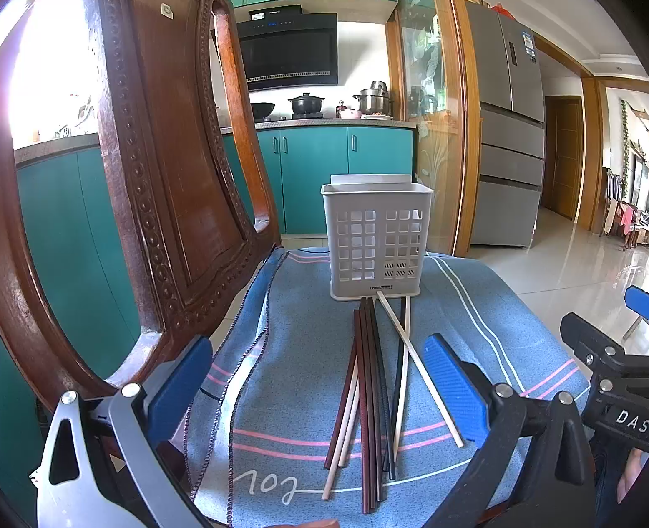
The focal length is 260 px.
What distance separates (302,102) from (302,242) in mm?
946

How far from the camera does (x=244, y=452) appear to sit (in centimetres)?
15.2

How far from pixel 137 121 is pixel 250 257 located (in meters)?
0.210

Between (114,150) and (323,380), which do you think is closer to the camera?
(114,150)

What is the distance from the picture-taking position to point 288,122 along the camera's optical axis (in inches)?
52.23

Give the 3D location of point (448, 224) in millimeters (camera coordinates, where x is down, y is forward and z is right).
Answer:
(-180, 1079, 574)

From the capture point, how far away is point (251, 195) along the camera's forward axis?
0.378m

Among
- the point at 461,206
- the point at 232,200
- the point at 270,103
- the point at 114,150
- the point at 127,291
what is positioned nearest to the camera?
the point at 114,150

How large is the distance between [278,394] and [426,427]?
134 mm

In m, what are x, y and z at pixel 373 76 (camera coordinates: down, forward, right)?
(-1.429, 1.550, 0.386)

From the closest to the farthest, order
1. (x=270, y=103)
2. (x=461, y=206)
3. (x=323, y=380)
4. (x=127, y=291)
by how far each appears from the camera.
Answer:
(x=323, y=380) < (x=127, y=291) < (x=461, y=206) < (x=270, y=103)

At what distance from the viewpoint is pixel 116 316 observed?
24.37 inches

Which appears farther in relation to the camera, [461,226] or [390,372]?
[461,226]

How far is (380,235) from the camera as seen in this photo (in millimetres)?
312

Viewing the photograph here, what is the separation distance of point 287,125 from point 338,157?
14.29 inches

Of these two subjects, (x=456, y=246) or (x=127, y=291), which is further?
(x=456, y=246)

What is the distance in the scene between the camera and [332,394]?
0.694ft

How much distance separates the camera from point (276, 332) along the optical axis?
0.934 feet

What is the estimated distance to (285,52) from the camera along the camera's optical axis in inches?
51.98

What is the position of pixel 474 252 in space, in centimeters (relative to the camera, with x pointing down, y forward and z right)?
(-7.4, 144.9, 96.2)

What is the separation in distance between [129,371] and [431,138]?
1.472 meters

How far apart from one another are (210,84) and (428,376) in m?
0.398

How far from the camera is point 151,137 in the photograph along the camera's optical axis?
0.496 ft
